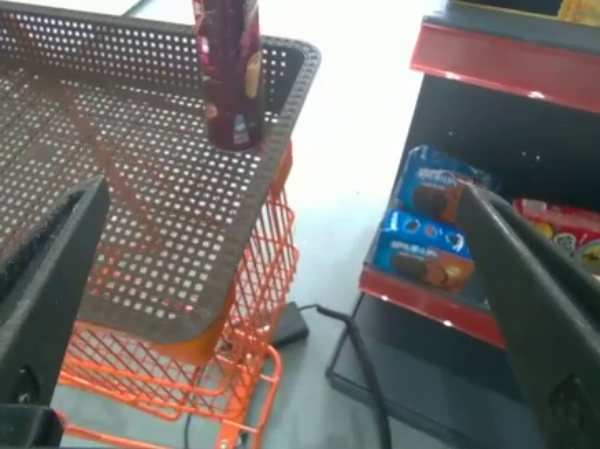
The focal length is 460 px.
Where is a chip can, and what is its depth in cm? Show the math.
Location: (228, 54)
Edge pixels: (200, 61), (260, 58)
Span in pixels = √((260 − 200)² + (61 − 58)²) = 60 px
Actual span ≈ 5.5 cm
Depth = focal length × actual span ÷ span in pixels = 460 × 5.5 ÷ 60 = 42.2 cm
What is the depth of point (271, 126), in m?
0.502
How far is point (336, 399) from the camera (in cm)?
100.8
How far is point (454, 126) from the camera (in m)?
0.782
